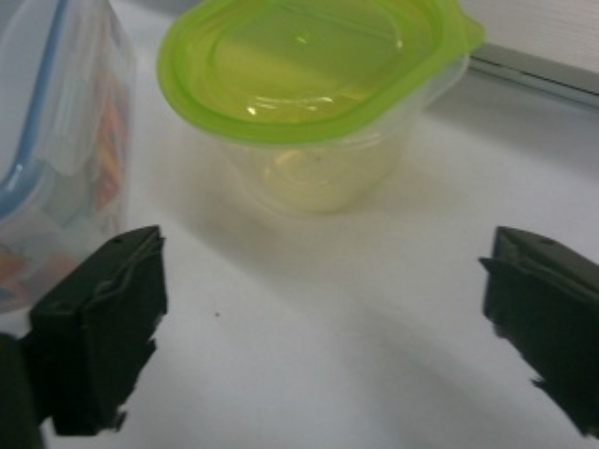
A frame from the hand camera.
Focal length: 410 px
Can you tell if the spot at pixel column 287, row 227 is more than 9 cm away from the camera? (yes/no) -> Yes.
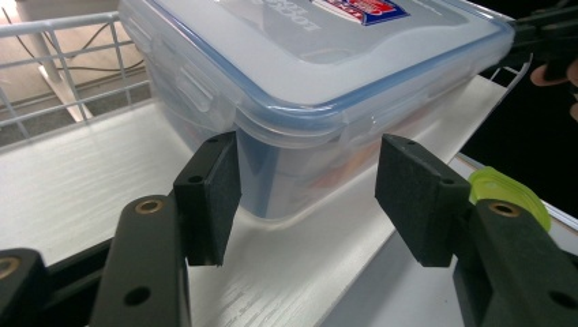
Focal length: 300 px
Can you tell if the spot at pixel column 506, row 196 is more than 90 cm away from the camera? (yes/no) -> No.
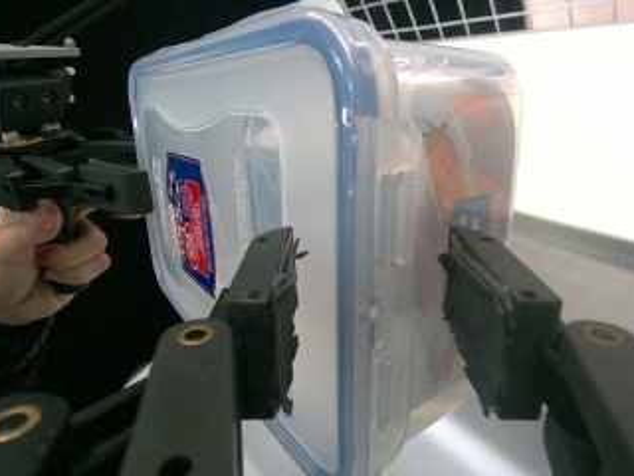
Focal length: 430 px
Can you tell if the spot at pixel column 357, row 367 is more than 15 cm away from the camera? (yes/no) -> No.
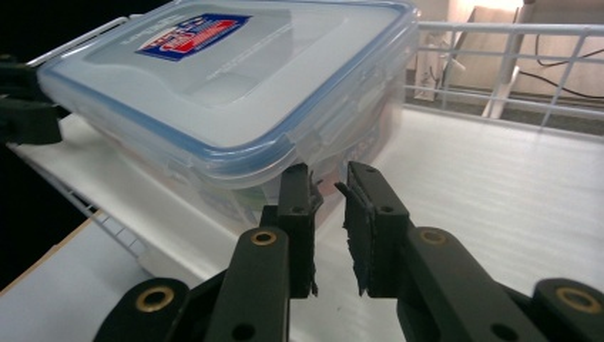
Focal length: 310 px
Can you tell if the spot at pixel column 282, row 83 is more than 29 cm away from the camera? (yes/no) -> No.
